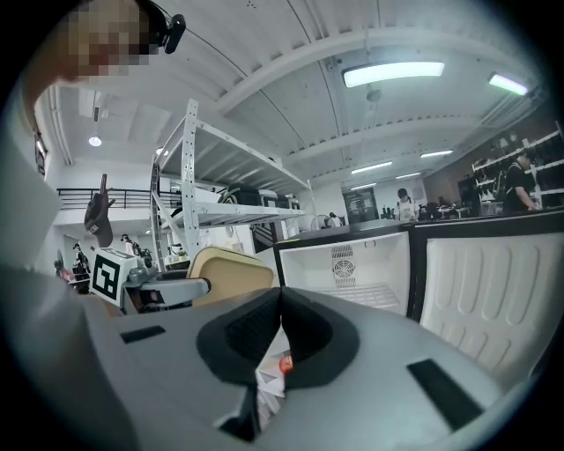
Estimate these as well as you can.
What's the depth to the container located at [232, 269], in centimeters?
Around 20.2 centimeters
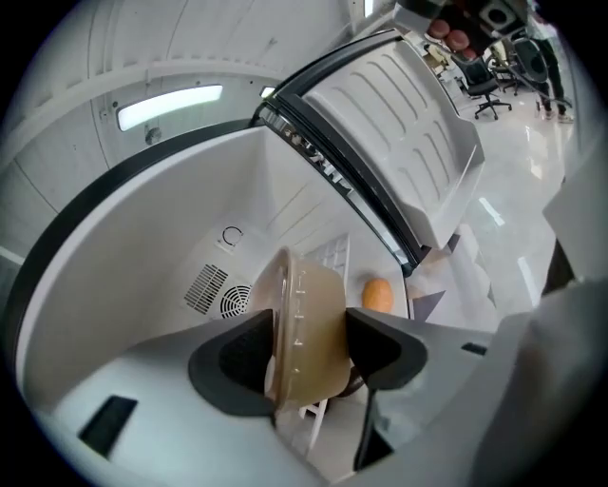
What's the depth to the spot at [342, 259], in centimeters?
Around 25.3 centimeters
